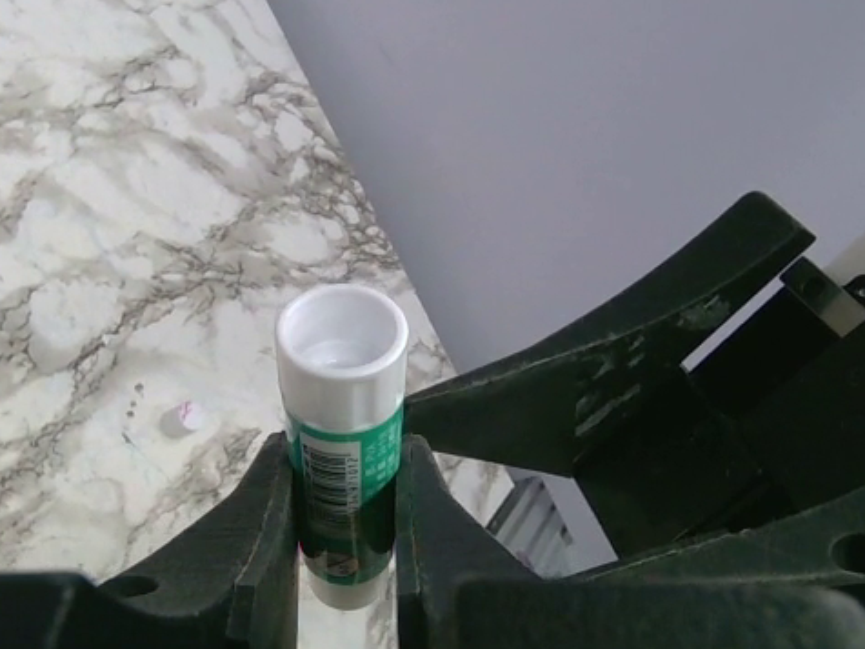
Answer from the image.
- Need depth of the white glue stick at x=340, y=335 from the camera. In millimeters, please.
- The depth is 105 mm.
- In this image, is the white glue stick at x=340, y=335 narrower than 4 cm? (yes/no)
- Yes
